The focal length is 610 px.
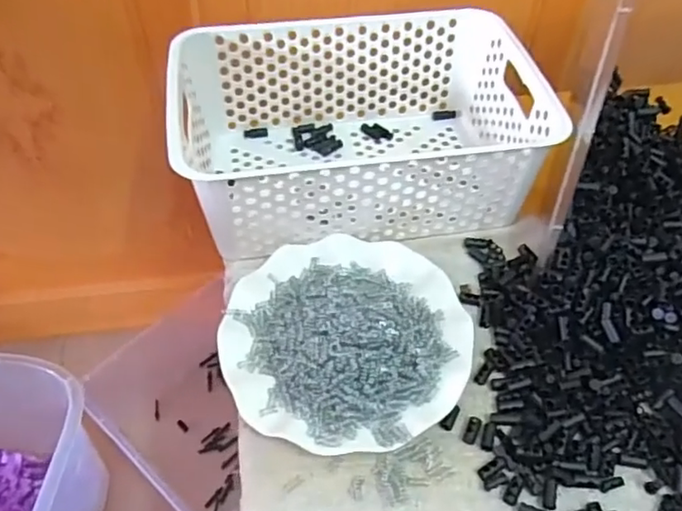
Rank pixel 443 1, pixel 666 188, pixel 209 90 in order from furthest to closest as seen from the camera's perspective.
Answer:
1. pixel 443 1
2. pixel 209 90
3. pixel 666 188

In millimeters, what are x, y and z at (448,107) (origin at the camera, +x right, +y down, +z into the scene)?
(115, -158, 648)

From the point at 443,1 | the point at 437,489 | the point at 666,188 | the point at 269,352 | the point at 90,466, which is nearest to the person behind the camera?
the point at 437,489

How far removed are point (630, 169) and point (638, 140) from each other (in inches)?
1.13

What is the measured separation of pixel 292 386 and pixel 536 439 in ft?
0.564

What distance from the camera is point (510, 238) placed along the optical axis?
1.754 feet

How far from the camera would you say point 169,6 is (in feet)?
2.070

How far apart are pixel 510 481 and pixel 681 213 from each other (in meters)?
0.275

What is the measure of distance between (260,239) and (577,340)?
0.260 metres

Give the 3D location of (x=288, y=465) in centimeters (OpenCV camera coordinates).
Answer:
(-3.5, 14.2, 40.9)

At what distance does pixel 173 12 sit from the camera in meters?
0.636

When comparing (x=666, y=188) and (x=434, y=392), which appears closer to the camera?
(x=434, y=392)

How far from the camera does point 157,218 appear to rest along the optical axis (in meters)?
0.880

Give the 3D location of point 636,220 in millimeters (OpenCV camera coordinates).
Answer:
(242, -29, 493)

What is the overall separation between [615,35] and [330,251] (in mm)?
262

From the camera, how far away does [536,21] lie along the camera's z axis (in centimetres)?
69.6

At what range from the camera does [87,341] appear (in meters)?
1.016

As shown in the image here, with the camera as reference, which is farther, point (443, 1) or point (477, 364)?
point (443, 1)

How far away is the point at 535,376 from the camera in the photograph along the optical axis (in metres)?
0.441

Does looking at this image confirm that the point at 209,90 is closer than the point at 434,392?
No

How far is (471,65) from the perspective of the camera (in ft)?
1.988

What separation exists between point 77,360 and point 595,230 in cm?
86.7

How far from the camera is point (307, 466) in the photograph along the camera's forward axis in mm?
409
